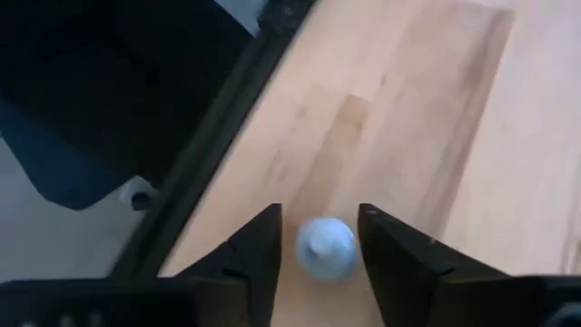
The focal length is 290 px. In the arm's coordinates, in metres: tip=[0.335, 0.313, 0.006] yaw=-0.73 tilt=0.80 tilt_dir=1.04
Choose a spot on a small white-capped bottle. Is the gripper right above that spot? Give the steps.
Small white-capped bottle: pixel (326, 245)
Spot straight below the gripper: (324, 219)
Error right in the picture ≈ 0.003 m
Error up in the picture ≈ -0.015 m
Picture right, in the arm's axes = (cos(yaw), sin(yaw)) = (cos(-0.73), sin(-0.73)) = (0.745, -0.667)
Picture up, in the arm's axes = (-sin(yaw), cos(yaw)) = (0.667, 0.745)
Move = error right × picture right + error up × picture up = 0.003 × (0.745, -0.667) + (-0.015) × (0.667, 0.745) = (-0.008, -0.013) m
Goal = tip + move = (0.335, 0.313) + (-0.008, -0.013) = (0.327, 0.300) m
Distance to move = √((-0.008)² + (-0.013)²) = 0.015 m
Lined up (within 0.02 m)? 0.015 < 0.02, so yes
